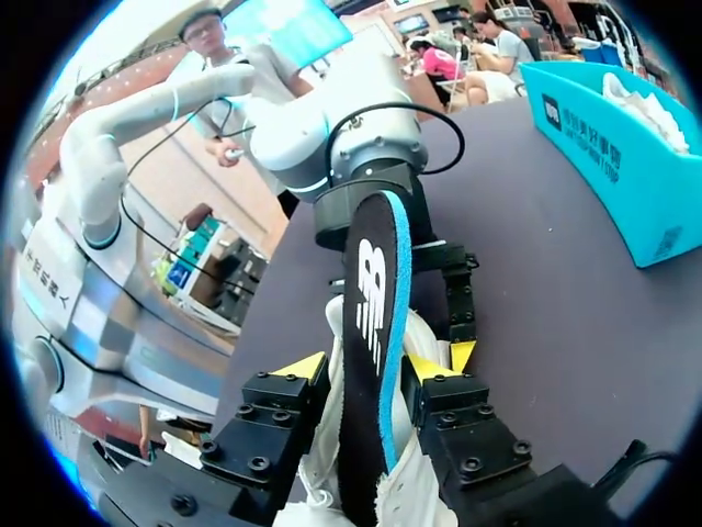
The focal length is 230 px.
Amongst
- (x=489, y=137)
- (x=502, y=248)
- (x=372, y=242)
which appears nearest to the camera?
(x=372, y=242)

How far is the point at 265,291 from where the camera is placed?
45.2 cm

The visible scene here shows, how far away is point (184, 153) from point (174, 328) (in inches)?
104.45

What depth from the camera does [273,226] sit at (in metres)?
2.98

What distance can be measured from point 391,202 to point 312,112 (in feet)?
0.72

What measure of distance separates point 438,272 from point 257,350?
32.2 centimetres

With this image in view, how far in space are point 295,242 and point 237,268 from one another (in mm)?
1606

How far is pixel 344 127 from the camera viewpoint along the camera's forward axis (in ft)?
0.60

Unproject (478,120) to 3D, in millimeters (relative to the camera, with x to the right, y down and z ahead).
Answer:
(272, -362, 424)

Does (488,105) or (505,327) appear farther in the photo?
(488,105)

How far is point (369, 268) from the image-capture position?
0.11m

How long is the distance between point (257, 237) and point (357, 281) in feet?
10.15

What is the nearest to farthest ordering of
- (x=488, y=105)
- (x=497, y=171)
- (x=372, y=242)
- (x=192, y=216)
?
(x=372, y=242) < (x=497, y=171) < (x=488, y=105) < (x=192, y=216)

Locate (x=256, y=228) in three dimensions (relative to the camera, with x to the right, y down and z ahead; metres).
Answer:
(-1.473, -0.551, 2.810)

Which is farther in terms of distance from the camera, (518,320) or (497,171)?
(497,171)

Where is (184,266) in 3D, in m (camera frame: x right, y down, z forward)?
(-1.362, -0.029, 1.343)

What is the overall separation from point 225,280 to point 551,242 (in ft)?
7.09

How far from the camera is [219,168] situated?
2.32 metres

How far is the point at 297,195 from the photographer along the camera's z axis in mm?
337

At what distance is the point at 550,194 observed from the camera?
22.2cm

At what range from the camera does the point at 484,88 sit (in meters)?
1.11

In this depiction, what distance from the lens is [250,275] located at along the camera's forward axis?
73.16 inches

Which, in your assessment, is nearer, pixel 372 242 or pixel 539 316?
pixel 372 242
